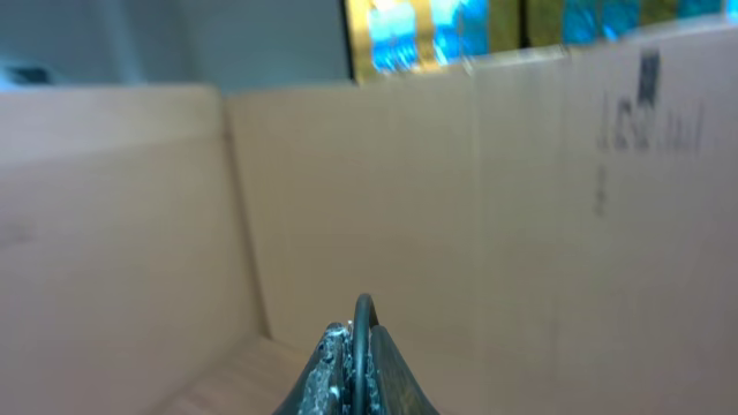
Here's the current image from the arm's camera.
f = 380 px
Q1. I'd like to know which is nearer the camera: pixel <427, 50> or pixel <512, 280>. Answer in a sentence.
A1. Depth-wise, of pixel <427, 50> and pixel <512, 280>, the nearer is pixel <512, 280>.

Q2. Pixel <441, 38> — depth in m? A rough figure will do. Answer in a sentence.
A2. Pixel <441, 38> sits 2.4 m from the camera.

Q3. For this image, determine the depth of pixel <211, 72>. Use m. A rough figure will do. Answer in a sentence.
A3. The camera depth at pixel <211, 72> is 3.7 m.

